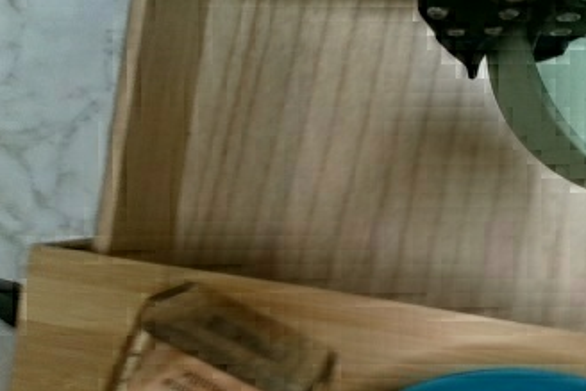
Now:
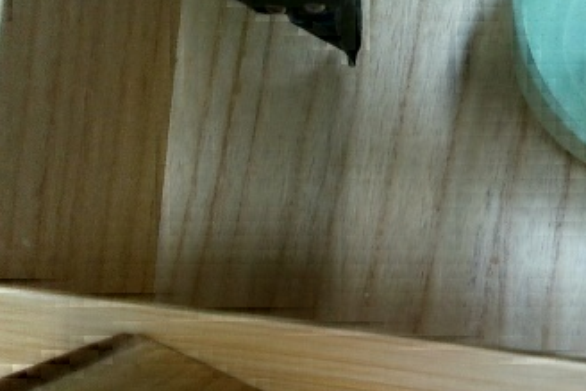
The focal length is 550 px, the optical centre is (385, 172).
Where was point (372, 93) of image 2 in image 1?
[304, 162]
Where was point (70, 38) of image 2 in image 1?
[147, 135]
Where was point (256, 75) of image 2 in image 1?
[238, 146]
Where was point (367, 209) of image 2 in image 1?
[296, 227]
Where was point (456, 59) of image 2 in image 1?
[352, 147]
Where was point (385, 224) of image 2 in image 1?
[306, 235]
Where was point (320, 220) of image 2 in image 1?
[269, 231]
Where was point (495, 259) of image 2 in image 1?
[365, 258]
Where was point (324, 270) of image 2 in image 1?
[270, 259]
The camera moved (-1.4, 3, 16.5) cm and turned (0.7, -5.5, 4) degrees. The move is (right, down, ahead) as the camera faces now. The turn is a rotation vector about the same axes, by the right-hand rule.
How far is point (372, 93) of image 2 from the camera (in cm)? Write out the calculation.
In image 1: (304, 162)
Lens distortion: small
With the camera's turn undone = (304, 162) rotated by (-0.7, 5.5, -4) degrees = (357, 173)
Disparity in y = 173 - 93 = 80 px
Pixels from centre = 173 - 172 = 1 px
Depth = (focal length · move down - pixels from centre · move ahead) / disparity = (550 · 3 - 1 · 16.5) / 80 = (1650 - 16.5) / 80 = 1633.5 / 80 = 20.4 cm
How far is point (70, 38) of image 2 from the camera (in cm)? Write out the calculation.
In image 1: (147, 135)
Lens distortion: small
With the camera's turn undone = (147, 135) rotated by (-0.7, 5.5, -4) degrees = (206, 157)
Disparity in x = 206 - 70 = 136 px
Pixels from centre = 206 - 385 = -179 px
Depth = (focal length · move right - pixels from centre · move ahead) / disparity = (550 · (-1.4) - (-179) · 16.5) / 136 = (-770 - (-2953.5)) / 136 = 2183.5 / 136 = 16.1 cm
